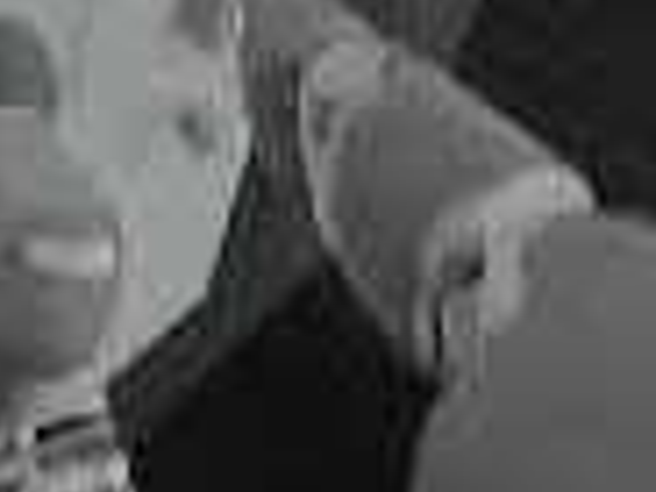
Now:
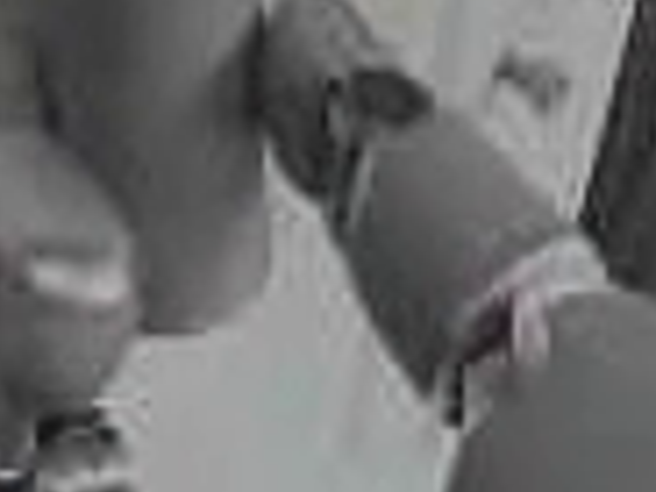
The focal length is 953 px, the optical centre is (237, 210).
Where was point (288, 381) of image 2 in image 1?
out of view
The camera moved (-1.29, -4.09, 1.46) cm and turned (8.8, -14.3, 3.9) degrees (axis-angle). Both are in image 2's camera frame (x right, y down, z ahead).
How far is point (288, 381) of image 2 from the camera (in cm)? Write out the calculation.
In image 1: out of view, so can't triangulate
Depth ~ 25.1 cm
